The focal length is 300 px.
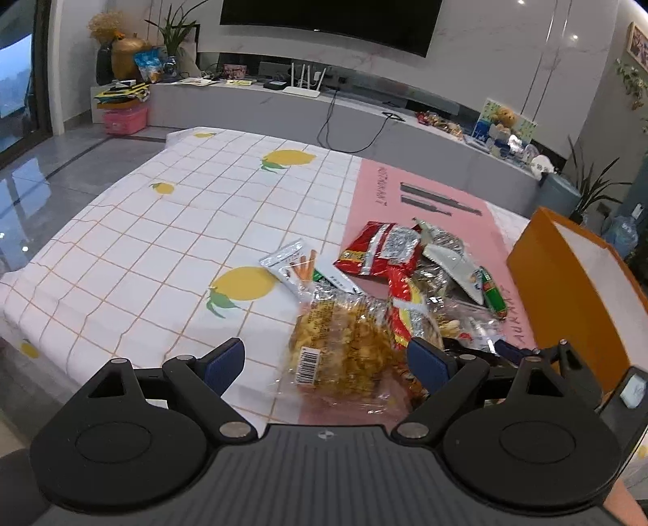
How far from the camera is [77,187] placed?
3.299 feet

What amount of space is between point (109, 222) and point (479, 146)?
169.1 cm

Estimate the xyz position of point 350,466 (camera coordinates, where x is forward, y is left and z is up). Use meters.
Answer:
(0.051, -0.005, -0.038)

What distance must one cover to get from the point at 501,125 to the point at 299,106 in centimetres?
113.8

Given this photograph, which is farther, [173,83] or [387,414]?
[173,83]

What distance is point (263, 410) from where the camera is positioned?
0.22m

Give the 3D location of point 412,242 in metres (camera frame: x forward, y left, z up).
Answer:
(0.347, -0.100, 0.034)

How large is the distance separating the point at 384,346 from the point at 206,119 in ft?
5.62

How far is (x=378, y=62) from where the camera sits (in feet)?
4.52

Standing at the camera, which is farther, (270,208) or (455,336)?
(270,208)

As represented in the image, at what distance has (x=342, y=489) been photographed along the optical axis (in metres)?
0.05

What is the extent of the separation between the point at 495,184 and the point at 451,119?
1.566 feet

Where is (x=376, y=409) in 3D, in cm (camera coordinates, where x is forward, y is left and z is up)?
(23.3, -4.1, -11.4)

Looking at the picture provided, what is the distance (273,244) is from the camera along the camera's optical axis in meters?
0.36

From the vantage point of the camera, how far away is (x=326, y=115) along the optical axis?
55.45 inches

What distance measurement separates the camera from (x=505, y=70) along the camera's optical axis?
123.2 centimetres

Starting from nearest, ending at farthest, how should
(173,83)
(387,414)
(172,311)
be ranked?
(387,414)
(172,311)
(173,83)

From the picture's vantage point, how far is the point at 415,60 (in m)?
1.33

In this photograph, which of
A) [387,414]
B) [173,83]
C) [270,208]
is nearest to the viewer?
[387,414]

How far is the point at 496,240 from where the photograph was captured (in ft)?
1.58

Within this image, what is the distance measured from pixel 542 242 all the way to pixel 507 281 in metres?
0.08

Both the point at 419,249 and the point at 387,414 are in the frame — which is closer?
the point at 387,414

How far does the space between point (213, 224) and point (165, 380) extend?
306 millimetres
